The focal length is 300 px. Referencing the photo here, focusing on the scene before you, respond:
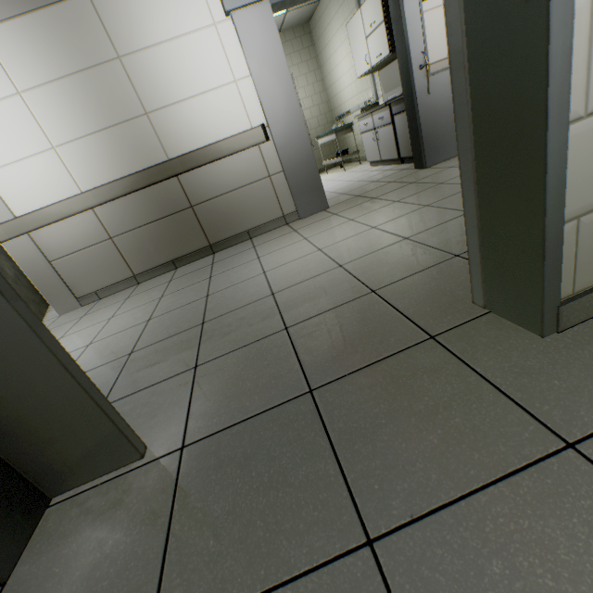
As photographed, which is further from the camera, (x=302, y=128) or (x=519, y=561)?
(x=302, y=128)

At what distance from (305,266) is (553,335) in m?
1.55

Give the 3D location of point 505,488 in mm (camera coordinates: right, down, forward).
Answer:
(452, 416, 642)

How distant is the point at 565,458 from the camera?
65cm

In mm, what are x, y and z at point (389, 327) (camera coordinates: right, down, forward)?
(396, 132, 1262)

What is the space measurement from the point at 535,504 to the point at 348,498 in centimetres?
39

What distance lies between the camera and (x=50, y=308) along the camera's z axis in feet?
14.2

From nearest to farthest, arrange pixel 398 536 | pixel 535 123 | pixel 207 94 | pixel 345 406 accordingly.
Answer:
pixel 398 536 → pixel 535 123 → pixel 345 406 → pixel 207 94

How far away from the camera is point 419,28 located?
129 inches

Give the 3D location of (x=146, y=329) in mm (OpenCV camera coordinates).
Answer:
(-1123, 247, 2225)

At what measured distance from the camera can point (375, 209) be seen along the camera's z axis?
9.80ft

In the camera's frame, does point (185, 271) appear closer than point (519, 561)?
No

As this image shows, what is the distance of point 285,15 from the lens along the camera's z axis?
20.9 ft

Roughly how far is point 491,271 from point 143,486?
54.7 inches

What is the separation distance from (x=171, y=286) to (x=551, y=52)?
3.07 meters

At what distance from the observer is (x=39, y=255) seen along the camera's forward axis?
3.35m

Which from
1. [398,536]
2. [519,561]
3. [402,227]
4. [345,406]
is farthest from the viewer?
[402,227]

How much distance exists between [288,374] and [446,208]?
191 centimetres

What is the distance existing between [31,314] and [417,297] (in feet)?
4.70

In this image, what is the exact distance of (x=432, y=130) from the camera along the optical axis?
3.72m

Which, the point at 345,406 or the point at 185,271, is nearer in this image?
the point at 345,406

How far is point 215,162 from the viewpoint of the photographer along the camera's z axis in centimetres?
342

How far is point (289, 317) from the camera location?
1.64 meters
